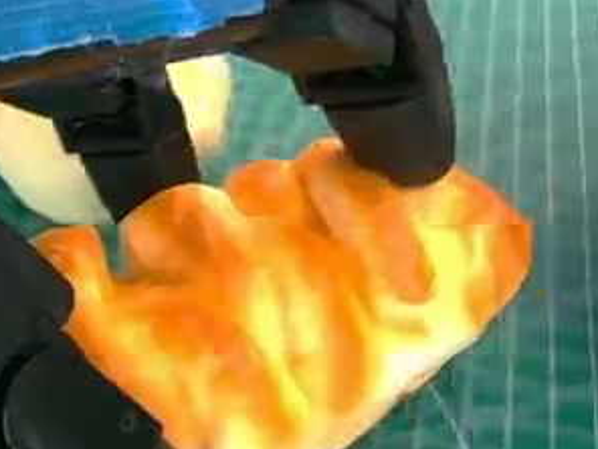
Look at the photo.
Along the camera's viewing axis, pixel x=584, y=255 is 217 millimeters out.
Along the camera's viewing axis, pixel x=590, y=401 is 189 millimeters out.
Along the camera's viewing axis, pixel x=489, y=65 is 269 millimeters out.
